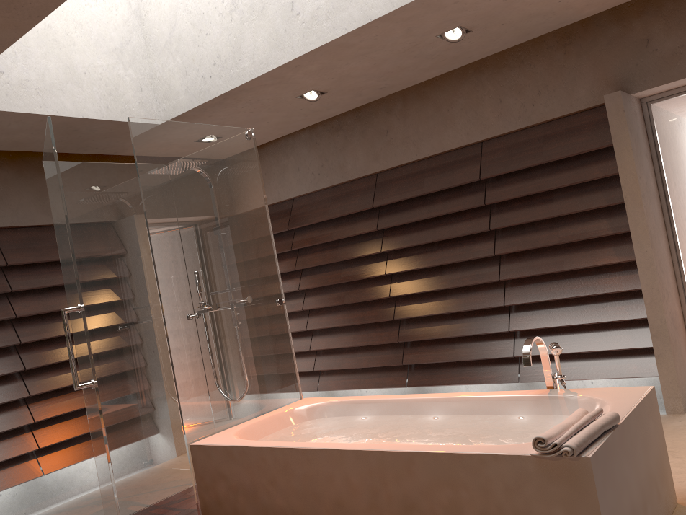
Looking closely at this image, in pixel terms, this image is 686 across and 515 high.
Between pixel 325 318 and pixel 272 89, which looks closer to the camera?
pixel 272 89

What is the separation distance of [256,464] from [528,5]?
2.86 meters

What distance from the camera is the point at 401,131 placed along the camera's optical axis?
519 cm

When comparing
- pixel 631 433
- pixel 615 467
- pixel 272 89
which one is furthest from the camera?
pixel 272 89

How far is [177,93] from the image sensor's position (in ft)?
14.5

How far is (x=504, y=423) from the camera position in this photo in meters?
2.86

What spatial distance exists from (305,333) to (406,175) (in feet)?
5.94

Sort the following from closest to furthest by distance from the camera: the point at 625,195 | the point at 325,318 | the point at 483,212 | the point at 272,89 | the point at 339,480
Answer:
the point at 339,480
the point at 625,195
the point at 272,89
the point at 483,212
the point at 325,318

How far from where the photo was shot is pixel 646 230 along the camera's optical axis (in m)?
3.91

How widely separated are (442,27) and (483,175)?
1319 mm

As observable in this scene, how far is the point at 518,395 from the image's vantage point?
299cm

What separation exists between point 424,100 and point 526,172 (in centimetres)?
102

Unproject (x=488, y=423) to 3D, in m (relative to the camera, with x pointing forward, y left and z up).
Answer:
(2.91, -0.66, -0.75)

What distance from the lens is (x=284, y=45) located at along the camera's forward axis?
3.79 metres

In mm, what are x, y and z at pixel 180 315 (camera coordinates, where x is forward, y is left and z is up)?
(3325, 849, -303)

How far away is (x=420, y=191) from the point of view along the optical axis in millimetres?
5046

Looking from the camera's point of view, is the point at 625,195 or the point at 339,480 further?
the point at 625,195

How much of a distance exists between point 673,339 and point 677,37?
6.06 feet

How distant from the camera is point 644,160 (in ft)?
13.6

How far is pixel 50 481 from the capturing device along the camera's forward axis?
15.4 ft

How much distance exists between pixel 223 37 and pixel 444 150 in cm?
187

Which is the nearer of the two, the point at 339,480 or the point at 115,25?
the point at 339,480

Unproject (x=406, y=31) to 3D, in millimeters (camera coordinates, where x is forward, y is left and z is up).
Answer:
(3659, -363, 1289)
